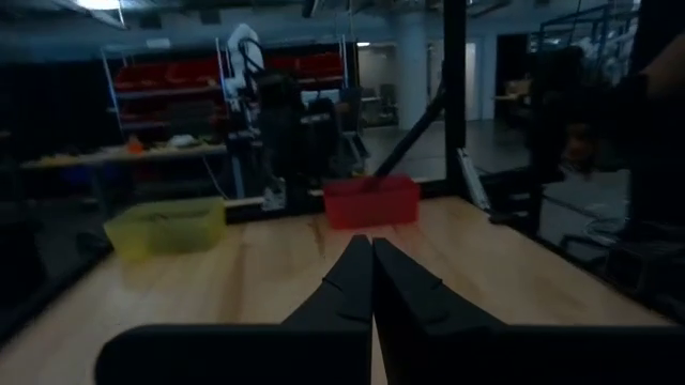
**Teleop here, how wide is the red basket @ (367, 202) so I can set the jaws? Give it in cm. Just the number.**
17.5

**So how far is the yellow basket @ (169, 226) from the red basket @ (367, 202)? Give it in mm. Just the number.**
350

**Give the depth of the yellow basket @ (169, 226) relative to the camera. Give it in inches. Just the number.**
23.4

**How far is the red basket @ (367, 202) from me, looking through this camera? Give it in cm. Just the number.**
64.5

